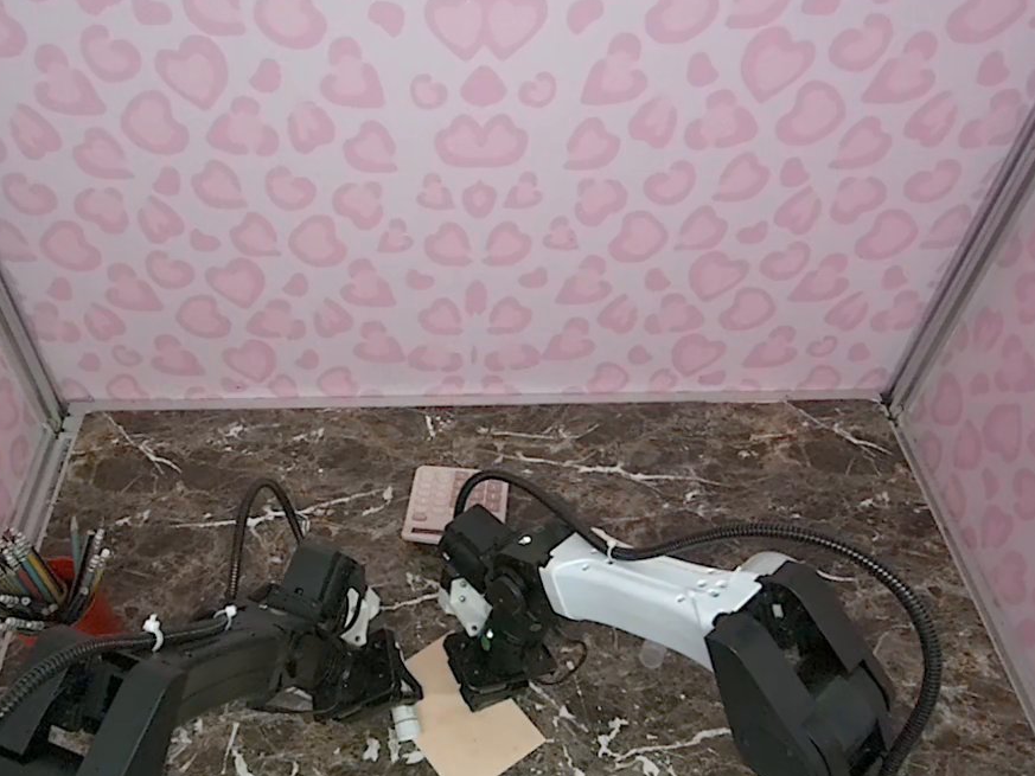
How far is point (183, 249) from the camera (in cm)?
108.1
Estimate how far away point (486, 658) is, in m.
0.851
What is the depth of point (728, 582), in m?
0.603
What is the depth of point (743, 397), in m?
1.255
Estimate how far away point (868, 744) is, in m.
0.587
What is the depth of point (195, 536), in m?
1.096
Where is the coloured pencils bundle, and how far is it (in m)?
(7, 583), 0.857 m
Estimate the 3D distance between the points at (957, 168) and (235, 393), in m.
0.942
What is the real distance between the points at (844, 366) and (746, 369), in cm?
13.8
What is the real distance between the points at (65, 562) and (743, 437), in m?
0.856
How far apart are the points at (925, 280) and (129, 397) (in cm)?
107.6
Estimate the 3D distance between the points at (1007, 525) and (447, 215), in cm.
76.4
